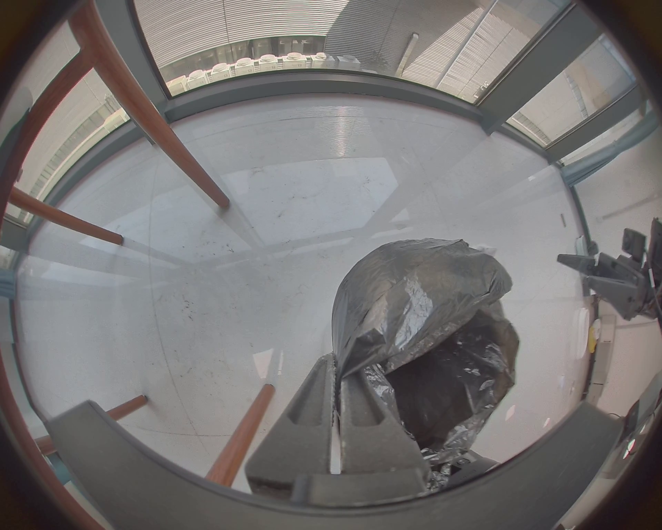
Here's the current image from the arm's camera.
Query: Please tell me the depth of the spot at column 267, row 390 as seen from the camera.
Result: Around 29.8 centimeters.
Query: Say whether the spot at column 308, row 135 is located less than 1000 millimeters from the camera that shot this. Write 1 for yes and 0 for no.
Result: 1
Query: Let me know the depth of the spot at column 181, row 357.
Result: 30.1 centimeters.
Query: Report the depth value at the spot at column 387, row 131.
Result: 48.0 centimeters from the camera.
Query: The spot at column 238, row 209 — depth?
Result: 37.0 centimeters, roughly.
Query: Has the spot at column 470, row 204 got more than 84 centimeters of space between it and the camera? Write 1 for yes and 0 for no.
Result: 0
